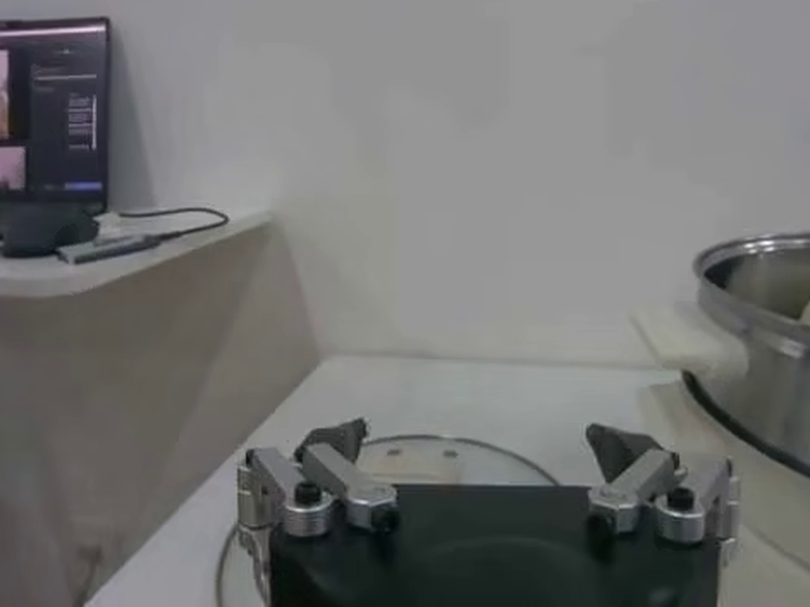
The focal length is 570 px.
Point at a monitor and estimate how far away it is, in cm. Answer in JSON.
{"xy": [4, 79], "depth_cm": 77.3}
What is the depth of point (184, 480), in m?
0.925
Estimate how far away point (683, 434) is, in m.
0.338
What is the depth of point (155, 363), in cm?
87.6
